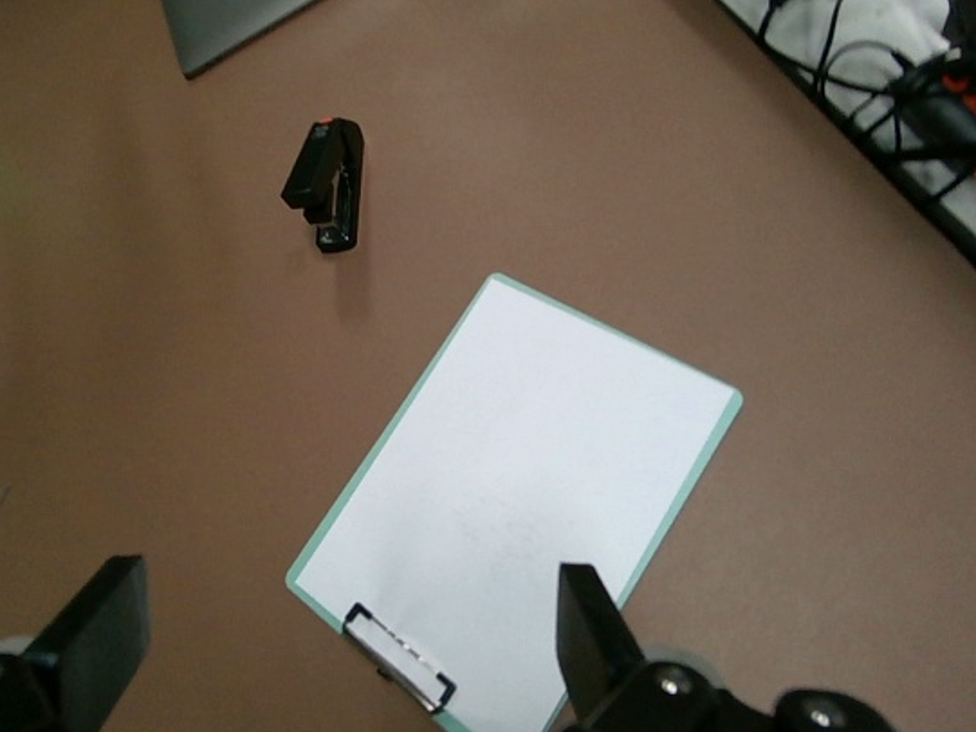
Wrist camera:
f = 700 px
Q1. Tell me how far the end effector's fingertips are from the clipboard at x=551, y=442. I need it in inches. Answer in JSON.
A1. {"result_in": 15.1}

